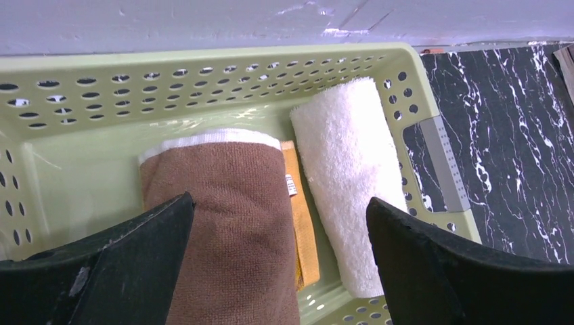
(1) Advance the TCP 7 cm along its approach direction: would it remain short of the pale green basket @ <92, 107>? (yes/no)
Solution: No.
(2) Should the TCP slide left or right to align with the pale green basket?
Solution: Left.
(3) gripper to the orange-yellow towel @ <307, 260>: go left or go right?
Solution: Right.
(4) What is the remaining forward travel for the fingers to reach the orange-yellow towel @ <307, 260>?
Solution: About 0.7 cm.
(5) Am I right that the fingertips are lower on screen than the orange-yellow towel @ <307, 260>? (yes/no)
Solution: No.
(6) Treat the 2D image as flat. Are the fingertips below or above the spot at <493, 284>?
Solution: Above.
